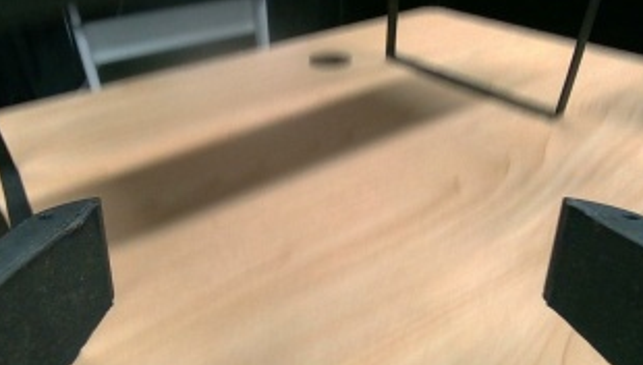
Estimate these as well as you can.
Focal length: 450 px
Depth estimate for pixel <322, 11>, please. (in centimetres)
About 187.8 centimetres from the camera.

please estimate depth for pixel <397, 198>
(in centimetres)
Close to 28.4 centimetres.

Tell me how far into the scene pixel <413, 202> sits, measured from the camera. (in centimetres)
28.0 centimetres, roughly.

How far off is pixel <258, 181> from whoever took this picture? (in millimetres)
It's about 296 millimetres away.

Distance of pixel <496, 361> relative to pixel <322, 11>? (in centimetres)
I get 185.9 centimetres.

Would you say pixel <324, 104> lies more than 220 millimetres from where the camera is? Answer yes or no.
Yes.

